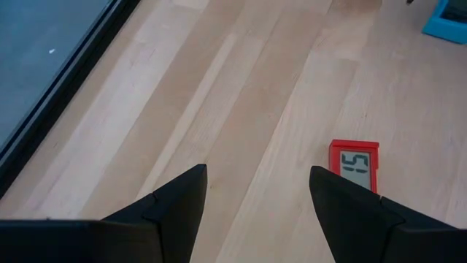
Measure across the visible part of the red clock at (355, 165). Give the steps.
True size ≈ 3.5 cm
Edge pixels: (330, 164), (377, 167)
Size in pixels = √((377 - 330)² + (167 - 164)²) = 47 px
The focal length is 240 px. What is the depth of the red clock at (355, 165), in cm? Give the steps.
Depth = focal length · true size / size in pixels = 240 · 3.5 / 47 = 17.9 cm
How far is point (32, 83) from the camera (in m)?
1.494
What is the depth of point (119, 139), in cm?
25.0
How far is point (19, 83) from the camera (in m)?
1.520
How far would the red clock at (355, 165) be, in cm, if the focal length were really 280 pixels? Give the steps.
Depth = focal length · true size / size in pixels = 280 · 3.5 / 47 = 20.9 cm
